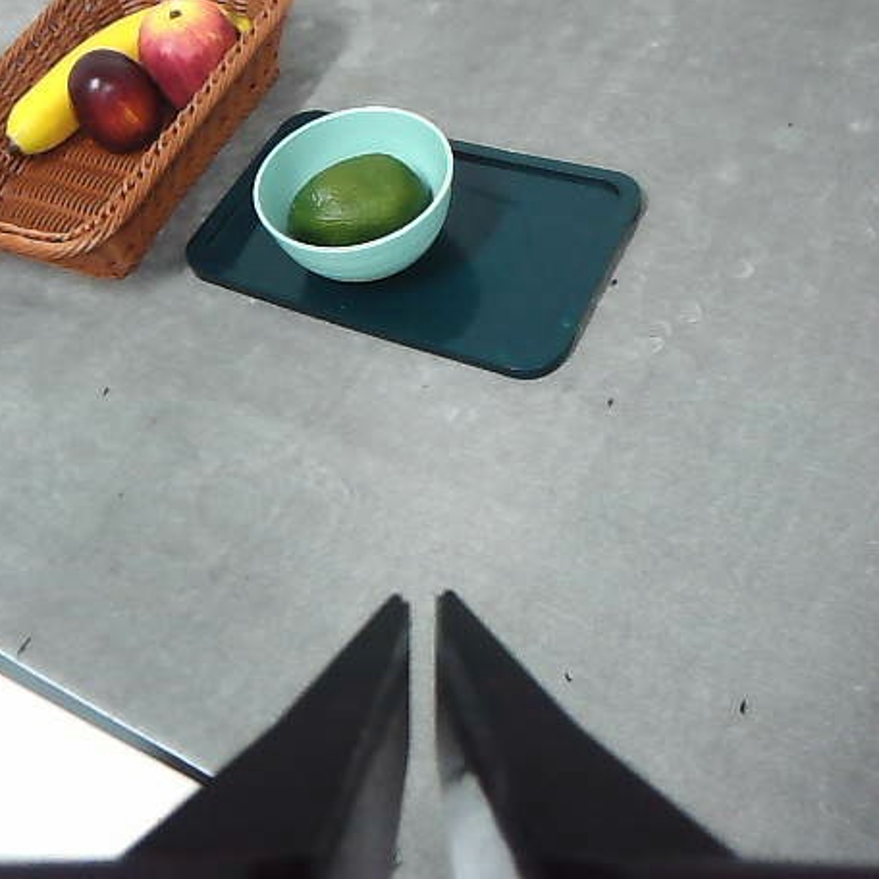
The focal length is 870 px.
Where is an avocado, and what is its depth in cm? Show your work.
Position in the image: (357, 199)
Opposite edges: (288, 223), (420, 179)
Size in the image = sqrt((420 - 288)**2 + (223 - 179)**2) = 139 px
True size ~ 8.5 cm
Depth = focal length * true size / size in the image = 870 * 8.5 / 139 = 53.2 cm
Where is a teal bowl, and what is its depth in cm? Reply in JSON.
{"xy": [372, 261], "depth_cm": 49.6}
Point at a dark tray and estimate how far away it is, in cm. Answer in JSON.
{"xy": [540, 280], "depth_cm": 51.9}
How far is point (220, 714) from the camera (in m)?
0.41
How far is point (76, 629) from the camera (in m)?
0.45
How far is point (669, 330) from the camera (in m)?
0.49
